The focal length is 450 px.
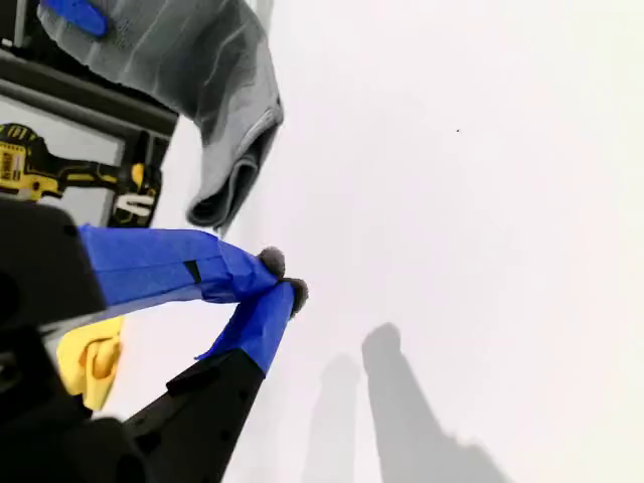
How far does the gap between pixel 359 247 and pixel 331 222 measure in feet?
0.09

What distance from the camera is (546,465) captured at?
3.86 inches

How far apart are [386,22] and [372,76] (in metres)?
0.03

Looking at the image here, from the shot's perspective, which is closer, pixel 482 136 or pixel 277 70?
pixel 482 136

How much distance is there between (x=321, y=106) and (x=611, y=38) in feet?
0.48

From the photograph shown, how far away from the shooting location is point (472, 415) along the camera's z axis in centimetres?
11.6

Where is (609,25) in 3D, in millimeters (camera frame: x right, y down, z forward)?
(69, -52, 110)

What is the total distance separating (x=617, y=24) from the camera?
108 millimetres

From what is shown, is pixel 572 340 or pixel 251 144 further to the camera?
pixel 251 144

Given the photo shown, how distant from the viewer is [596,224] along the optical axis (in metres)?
0.10

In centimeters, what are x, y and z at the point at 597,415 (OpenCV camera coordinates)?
(5.5, 3.5, 9.2)

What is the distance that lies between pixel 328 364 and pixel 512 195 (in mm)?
92

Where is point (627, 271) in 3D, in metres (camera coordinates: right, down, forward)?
(0.062, 0.006, 0.094)

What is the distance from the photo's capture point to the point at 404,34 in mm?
186

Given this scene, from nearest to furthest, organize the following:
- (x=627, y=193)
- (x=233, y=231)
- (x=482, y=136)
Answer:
(x=627, y=193) < (x=482, y=136) < (x=233, y=231)

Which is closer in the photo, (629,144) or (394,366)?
(629,144)

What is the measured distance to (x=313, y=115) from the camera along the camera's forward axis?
242 millimetres

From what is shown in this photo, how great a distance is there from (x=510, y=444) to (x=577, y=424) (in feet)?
0.06

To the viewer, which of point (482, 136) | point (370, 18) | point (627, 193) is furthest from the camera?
point (370, 18)

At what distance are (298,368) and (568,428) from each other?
0.11m

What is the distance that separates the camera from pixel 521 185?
120 millimetres

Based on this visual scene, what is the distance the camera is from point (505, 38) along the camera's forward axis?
0.453 ft

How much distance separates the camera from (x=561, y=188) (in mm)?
111
